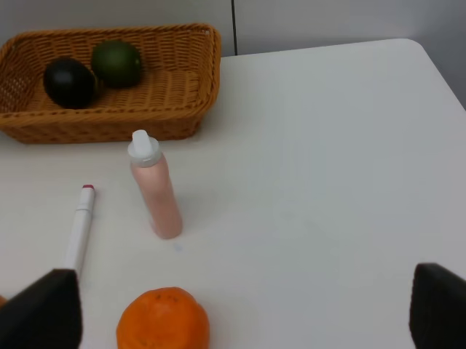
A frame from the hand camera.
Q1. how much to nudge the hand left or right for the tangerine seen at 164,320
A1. 5.6 cm left

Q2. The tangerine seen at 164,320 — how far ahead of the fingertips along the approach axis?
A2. 17.2 cm

